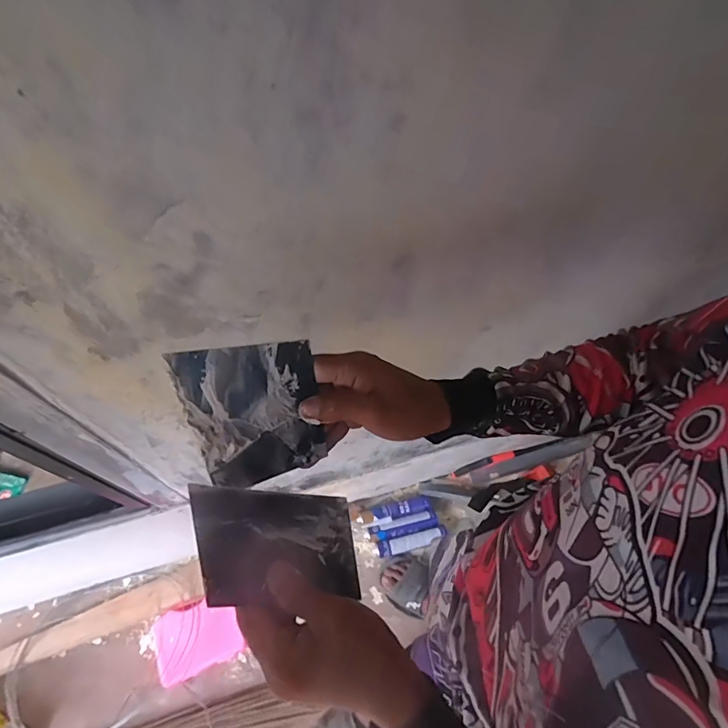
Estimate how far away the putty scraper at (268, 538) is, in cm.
36.4
